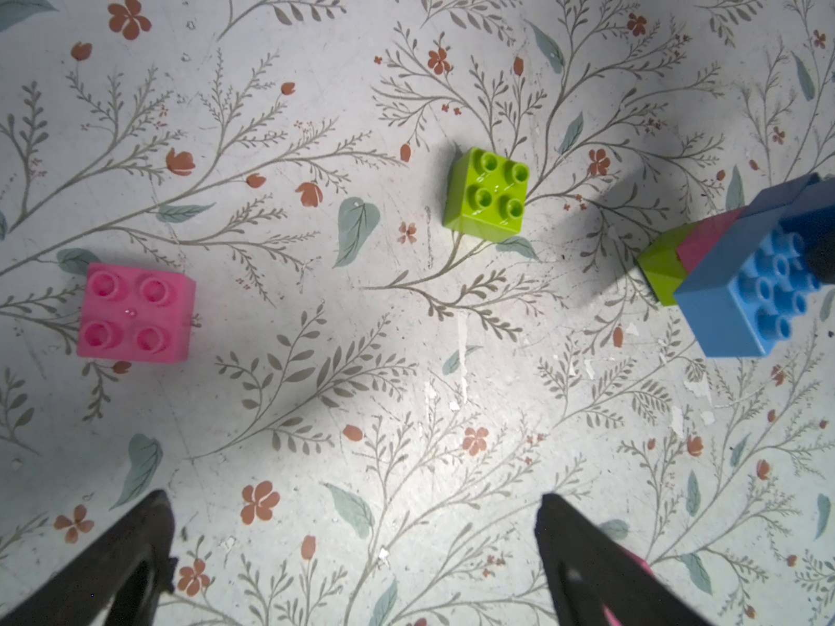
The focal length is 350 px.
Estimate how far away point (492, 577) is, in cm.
17.4
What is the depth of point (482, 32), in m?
0.189
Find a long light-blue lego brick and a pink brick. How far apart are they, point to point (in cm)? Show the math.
Long light-blue lego brick: at (739, 298), depth ≈ 13.5 cm
Pink brick: at (138, 309), depth ≈ 12.7 cm
Difference in the image plane ≈ 22.6 cm
Depth difference = 13.5 − 12.7 = 0.8 cm
Straight-line distance = √(difference in the image plane² + depth difference²) = √(22.6² + 0.8²) = 22.6 cm
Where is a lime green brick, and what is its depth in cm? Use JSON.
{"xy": [489, 181], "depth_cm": 16.3}
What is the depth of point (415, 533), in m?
0.166
